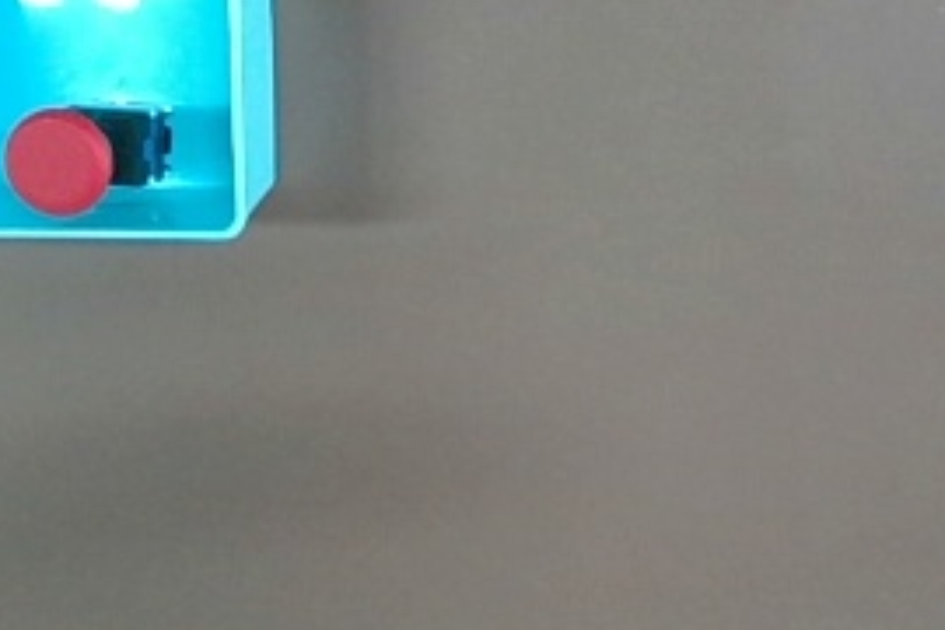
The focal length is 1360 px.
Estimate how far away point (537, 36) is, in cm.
55.1
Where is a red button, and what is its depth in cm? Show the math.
Position in the image: (61, 152)
Edge pixels: (5, 162), (110, 162)
Apparent span = 110 − 5 = 105 px
Physical span ≈ 3.7 cm
Distance from the camera = focal length × physical span ÷ apparent span = 1360 × 3.7 ÷ 105 = 47.9 cm
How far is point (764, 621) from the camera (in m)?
0.58
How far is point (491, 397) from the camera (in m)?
0.57
